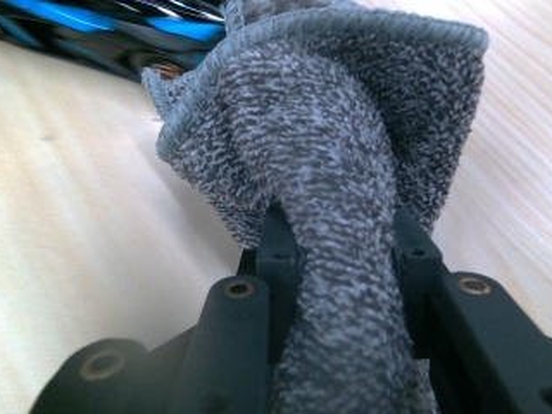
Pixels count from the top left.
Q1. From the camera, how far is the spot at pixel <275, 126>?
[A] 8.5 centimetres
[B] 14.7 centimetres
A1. A

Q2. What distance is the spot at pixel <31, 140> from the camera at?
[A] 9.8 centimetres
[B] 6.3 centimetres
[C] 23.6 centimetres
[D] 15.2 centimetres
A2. D

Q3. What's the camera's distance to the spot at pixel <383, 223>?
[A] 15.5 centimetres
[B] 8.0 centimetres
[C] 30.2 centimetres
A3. B

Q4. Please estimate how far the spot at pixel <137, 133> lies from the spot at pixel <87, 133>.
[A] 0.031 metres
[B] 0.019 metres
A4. B

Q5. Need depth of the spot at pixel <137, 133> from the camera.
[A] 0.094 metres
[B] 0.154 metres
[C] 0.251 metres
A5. B

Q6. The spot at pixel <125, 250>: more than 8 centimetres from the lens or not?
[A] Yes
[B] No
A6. A

